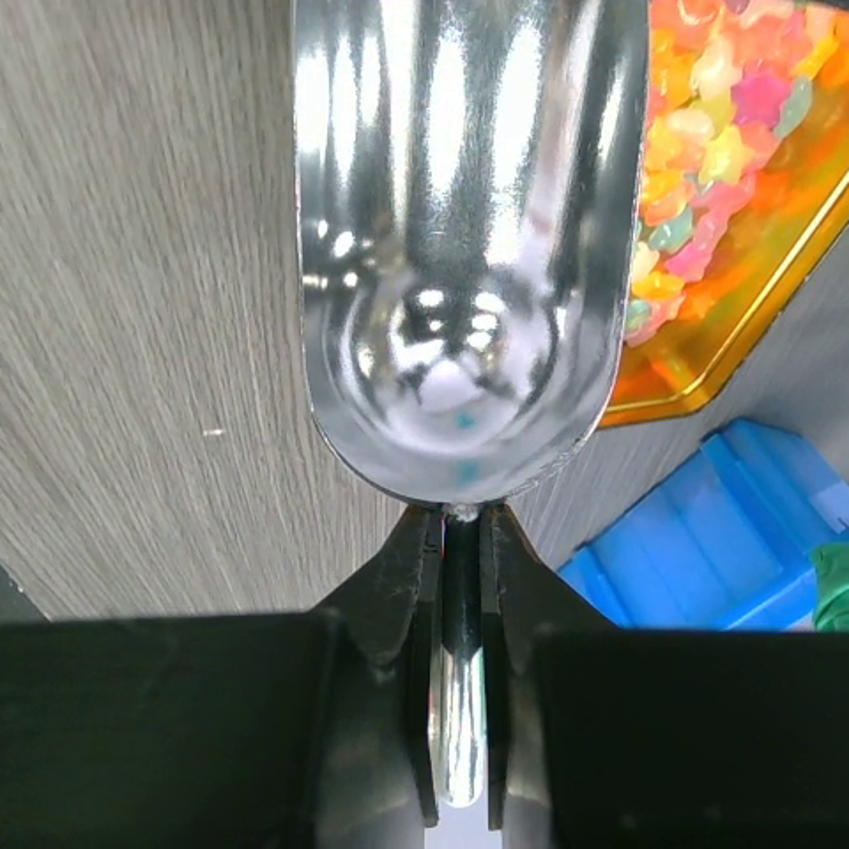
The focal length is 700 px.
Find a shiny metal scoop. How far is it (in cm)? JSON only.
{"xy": [469, 128], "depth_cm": 11.6}
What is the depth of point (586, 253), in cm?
12.9
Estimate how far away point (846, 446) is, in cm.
62.0
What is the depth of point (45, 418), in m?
0.240
